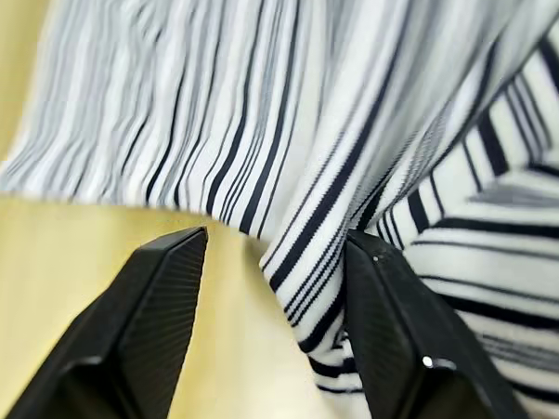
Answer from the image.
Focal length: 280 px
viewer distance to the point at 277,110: 0.117 metres
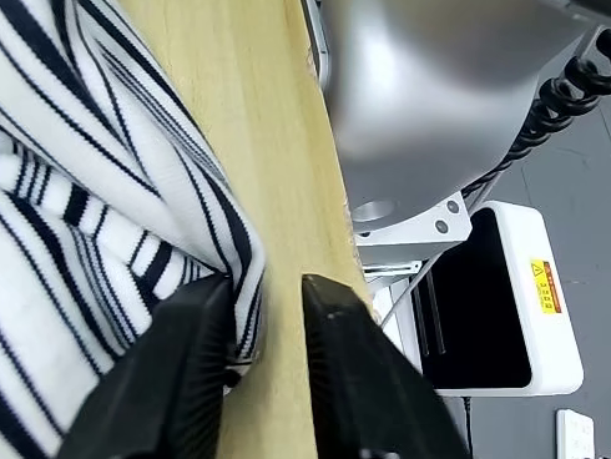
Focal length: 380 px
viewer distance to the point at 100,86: 0.089 metres
